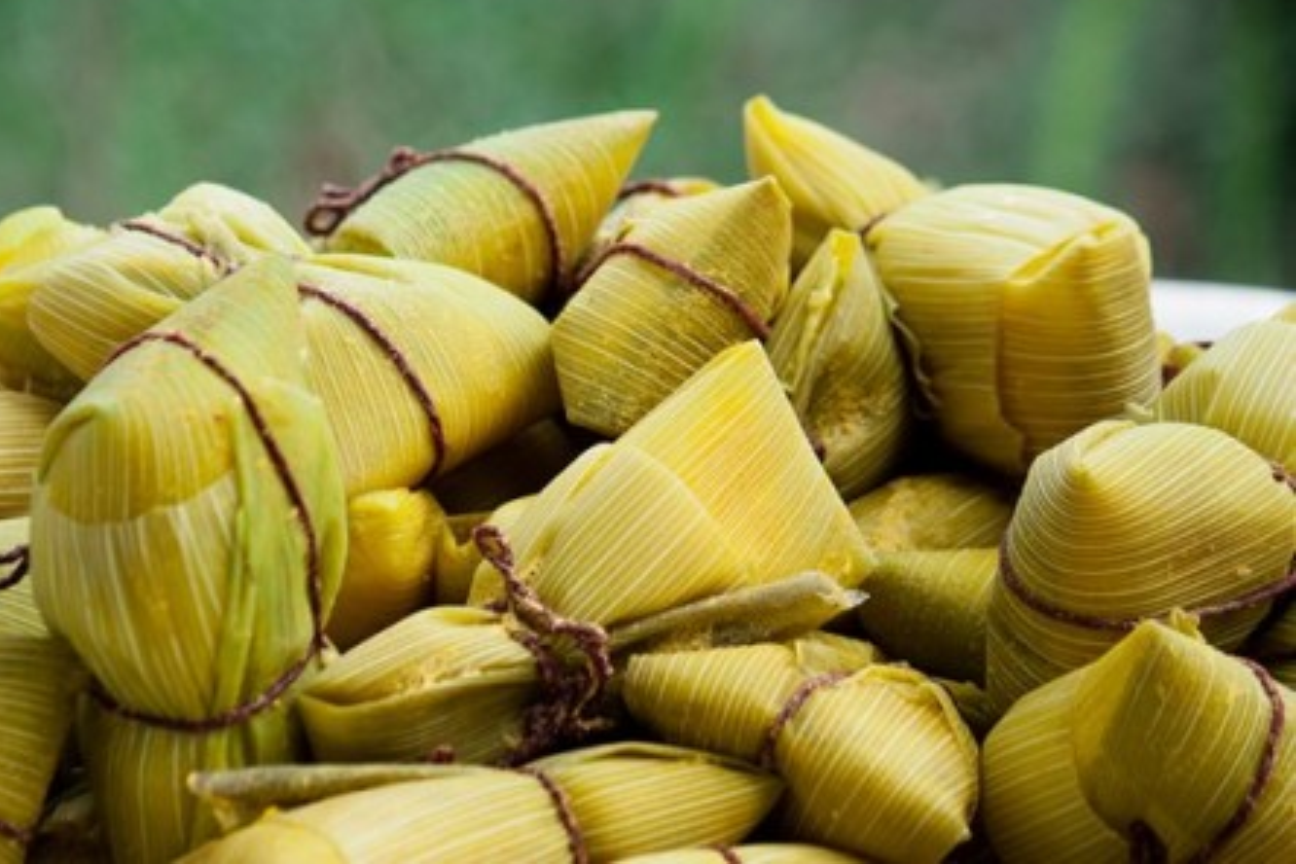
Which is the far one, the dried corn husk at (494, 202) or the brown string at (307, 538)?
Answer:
the dried corn husk
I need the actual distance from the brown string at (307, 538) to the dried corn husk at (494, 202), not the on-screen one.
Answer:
around 16.3 cm
